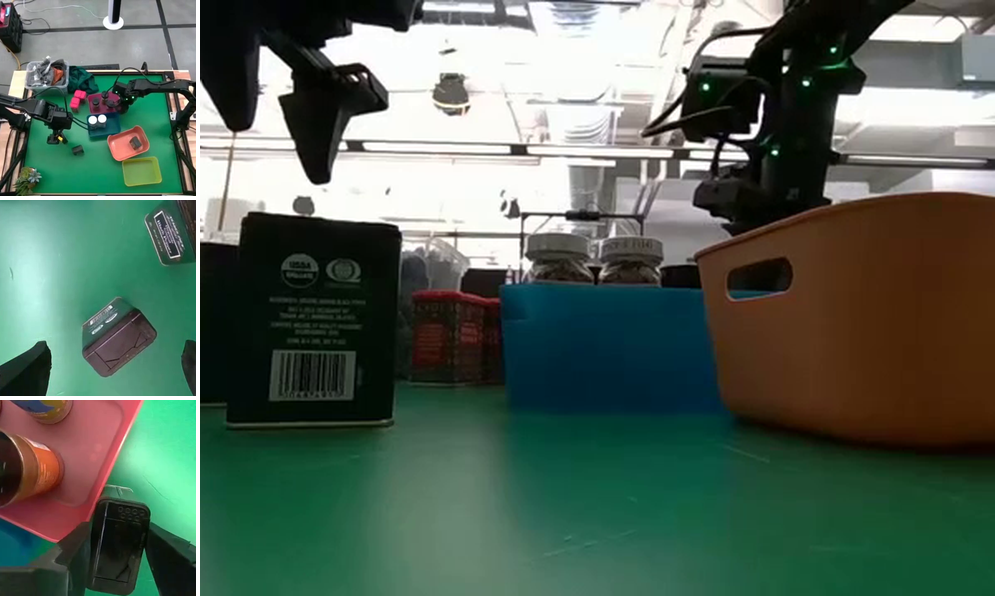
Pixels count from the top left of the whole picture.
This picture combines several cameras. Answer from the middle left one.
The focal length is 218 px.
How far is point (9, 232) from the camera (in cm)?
22.7
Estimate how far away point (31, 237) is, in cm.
22.9
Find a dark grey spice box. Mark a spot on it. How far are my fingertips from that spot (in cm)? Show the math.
Where the fingertips would meet: at (116, 353), depth ≈ 11.0 cm
Dark grey spice box: at (119, 335), depth ≈ 16.7 cm
Forward = object depth - fingertip depth = 16.7 - 11.0 = 5.7 cm
Right of the fingertips ≈ 0.8 cm
Down from the fingertips ≈ -0.3 cm
Total distance = √(forward² + right² + down²) = √(5.7² + 0.8² + (-0.3)²) = 5.8 cm
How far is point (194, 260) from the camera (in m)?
0.172
